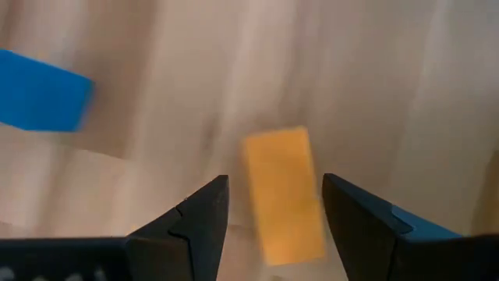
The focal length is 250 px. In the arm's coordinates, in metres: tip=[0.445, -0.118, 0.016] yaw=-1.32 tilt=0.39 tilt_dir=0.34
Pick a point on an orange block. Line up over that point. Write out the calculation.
Orange block: at (284, 196)
Going straight down, the gripper lands at: (276, 182)
Gap right in the picture ≈ 0.004 m
Gap up in the picture ≈ -0.006 m
Picture right, in the arm's axes = (cos(yaw), sin(yaw)) = (cos(-1.32), sin(-1.32)) = (0.248, -0.969)
Picture up, in the arm's axes = (-sin(yaw), cos(yaw)) = (0.969, 0.248)
Move = gap right * picture right + gap up * picture up = 0.004 * (0.248, -0.969) + (-0.006) * (0.969, 0.248) = (-0.005, -0.005) m
Target = tip + move = (0.445, -0.118) + (-0.005, -0.005) = (0.440, -0.123) m
Length of the move = sqrt((-0.005)^2 + (-0.005)^2) = 0.007 m
Lined up before moving (within 0.02 m)? 0.007 < 0.02, so yes
